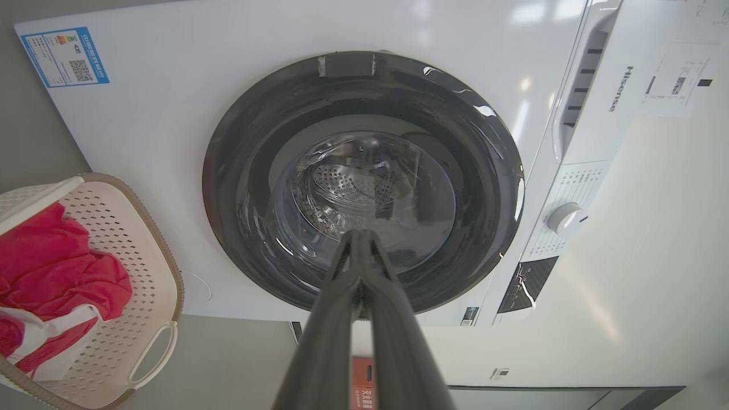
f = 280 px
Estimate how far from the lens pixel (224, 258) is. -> Roughly 0.519m.
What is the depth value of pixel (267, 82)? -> Roughly 0.333m.
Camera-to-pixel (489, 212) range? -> Roughly 0.415m.
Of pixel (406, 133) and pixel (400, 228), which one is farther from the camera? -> Pixel (400, 228).
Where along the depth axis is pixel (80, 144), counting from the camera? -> Roughly 0.403m.
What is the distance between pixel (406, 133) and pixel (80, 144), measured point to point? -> Roughly 0.487m.
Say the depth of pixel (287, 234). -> Roughly 0.494m.
